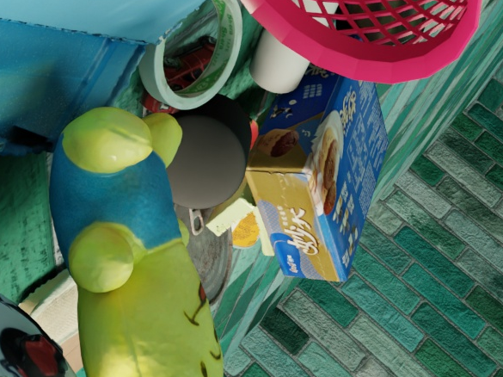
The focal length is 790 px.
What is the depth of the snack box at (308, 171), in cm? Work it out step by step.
Edges: (323, 69), (311, 279)
Real span ≈ 21.1 cm
Span in the image = √((323 − 311)² + (279 − 69)²) = 210 px
Distance = focal length × real span ÷ span in the image = 790 × 21.1 ÷ 210 = 79.4 cm
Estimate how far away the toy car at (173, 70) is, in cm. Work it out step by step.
Edges: (201, 36), (152, 113)
Real span ≈ 7.2 cm
Span in the image = √((201 − 152)² + (113 − 36)²) = 91 px
Distance = focal length × real span ÷ span in the image = 790 × 7.2 ÷ 91 = 62.5 cm
